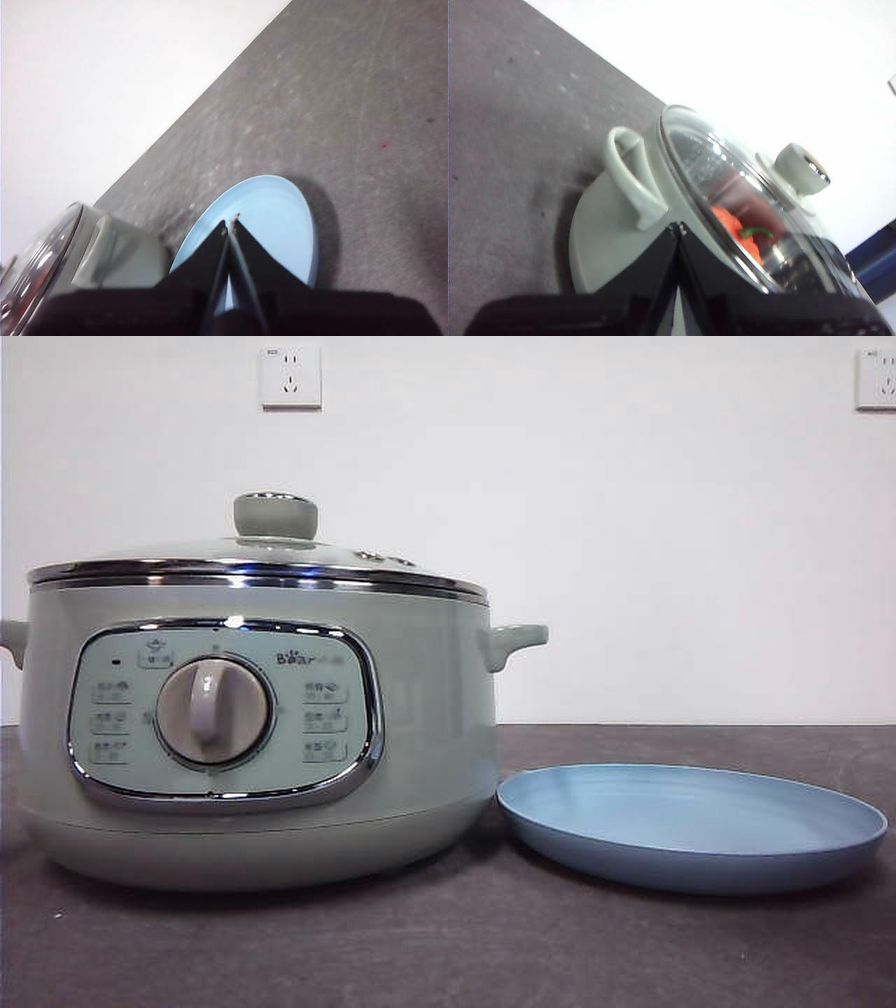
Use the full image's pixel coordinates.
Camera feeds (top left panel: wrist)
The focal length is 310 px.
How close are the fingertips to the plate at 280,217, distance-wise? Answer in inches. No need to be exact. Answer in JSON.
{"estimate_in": 7}
